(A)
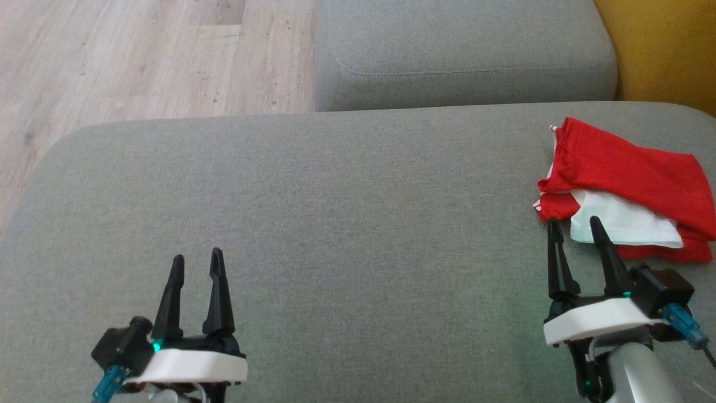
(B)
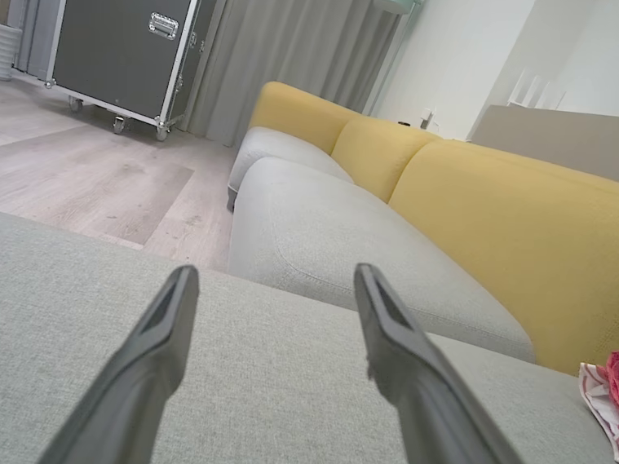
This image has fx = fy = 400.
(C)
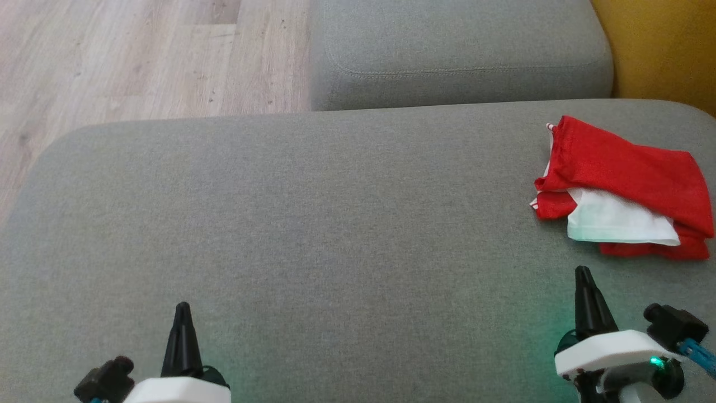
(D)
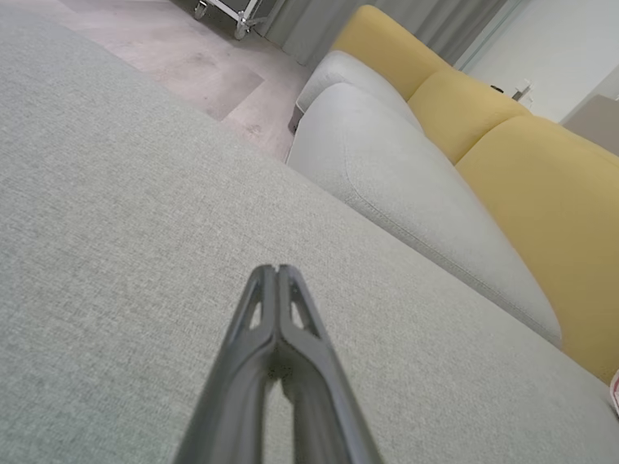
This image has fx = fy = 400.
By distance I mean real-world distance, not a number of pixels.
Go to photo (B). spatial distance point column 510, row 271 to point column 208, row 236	101 centimeters
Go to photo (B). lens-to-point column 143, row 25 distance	222 centimeters
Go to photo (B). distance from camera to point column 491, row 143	180 centimeters
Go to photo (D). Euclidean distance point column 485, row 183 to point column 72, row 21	150 centimeters
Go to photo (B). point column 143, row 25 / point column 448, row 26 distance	184 centimeters
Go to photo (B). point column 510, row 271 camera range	97 centimeters
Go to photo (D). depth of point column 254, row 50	267 centimeters
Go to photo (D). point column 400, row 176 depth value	77 centimeters
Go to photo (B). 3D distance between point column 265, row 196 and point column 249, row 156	82 centimeters
